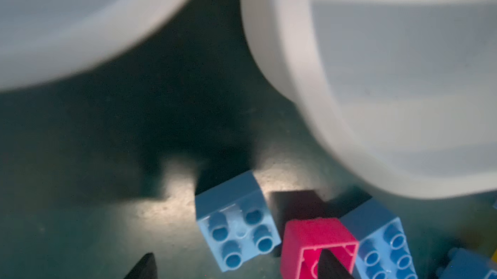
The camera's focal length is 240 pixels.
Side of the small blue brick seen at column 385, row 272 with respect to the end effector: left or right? right
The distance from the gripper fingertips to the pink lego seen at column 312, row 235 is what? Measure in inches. 1.9 in
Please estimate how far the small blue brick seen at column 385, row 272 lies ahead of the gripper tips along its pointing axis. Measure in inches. 0.8 in
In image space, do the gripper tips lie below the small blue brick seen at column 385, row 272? no
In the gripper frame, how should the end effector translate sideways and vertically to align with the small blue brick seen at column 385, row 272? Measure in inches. 3.3 in right / 1.5 in down
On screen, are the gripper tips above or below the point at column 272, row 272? above
